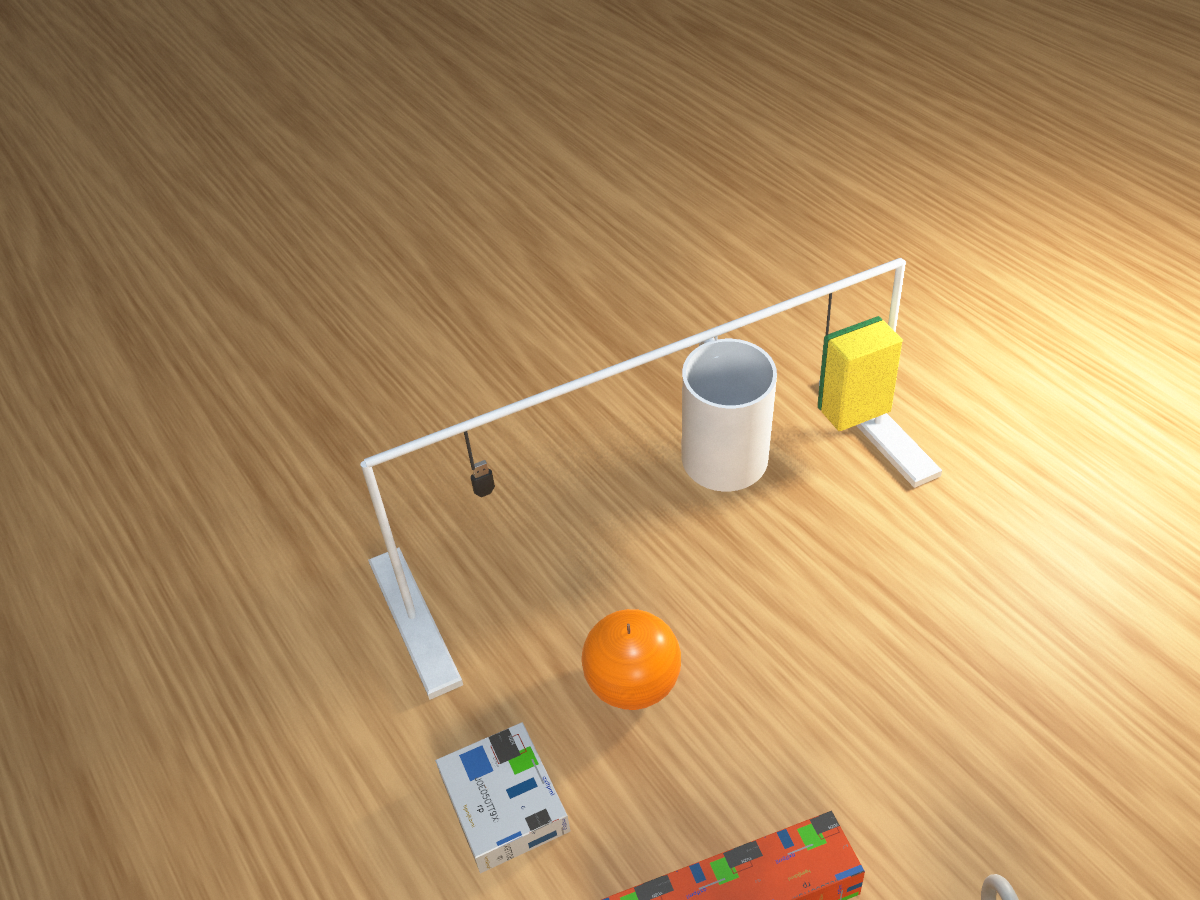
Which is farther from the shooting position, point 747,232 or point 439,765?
point 747,232

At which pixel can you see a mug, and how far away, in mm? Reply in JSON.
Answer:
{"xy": [727, 431], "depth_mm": 942}

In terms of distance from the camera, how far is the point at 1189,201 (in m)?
1.372

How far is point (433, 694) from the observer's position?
0.970 meters

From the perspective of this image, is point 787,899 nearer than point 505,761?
Yes

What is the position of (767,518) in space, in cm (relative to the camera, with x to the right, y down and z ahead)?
(15.4, 6.3, 108.4)

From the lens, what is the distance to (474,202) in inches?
57.89

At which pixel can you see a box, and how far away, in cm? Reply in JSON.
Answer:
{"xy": [502, 797], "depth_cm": 88.0}

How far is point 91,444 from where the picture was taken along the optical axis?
1.214 metres

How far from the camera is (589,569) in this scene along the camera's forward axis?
1057 millimetres

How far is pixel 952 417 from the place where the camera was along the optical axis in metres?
1.157

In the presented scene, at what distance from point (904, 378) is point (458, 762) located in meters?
0.599

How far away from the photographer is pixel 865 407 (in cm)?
105.5

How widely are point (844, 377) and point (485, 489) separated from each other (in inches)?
12.70

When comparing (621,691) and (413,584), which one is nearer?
(621,691)

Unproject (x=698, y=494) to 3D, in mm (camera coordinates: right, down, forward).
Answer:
(92, 42, 1110)

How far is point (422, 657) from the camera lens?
99.0cm

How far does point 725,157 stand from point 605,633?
790mm

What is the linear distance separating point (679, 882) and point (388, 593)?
0.371m
